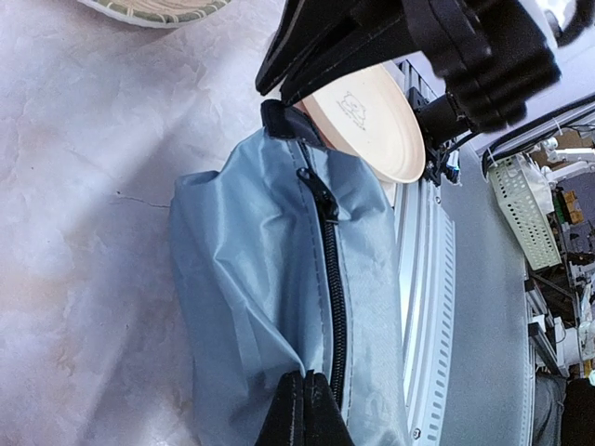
viewer distance to the woven bamboo tray at column 143, row 13:
15.1 cm
left-right and up-down from the tool axis to the woven bamboo tray at column 143, row 13:
left by 9.2 cm, up by 13.2 cm
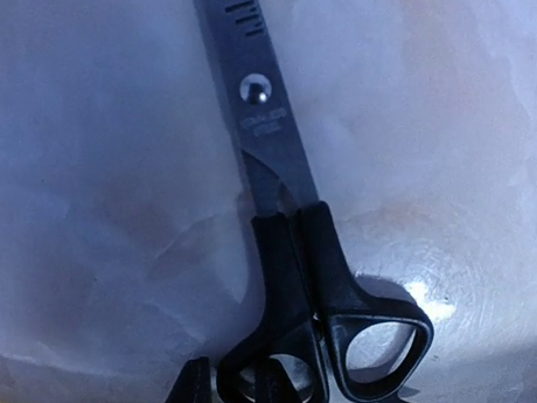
viewer distance to the black-handled silver thinning scissors at column 318, row 310:
8.6 cm
left-right and up-down from the tool axis to the black-handled silver thinning scissors at column 318, row 310:
right by 1.9 cm, up by 2.2 cm
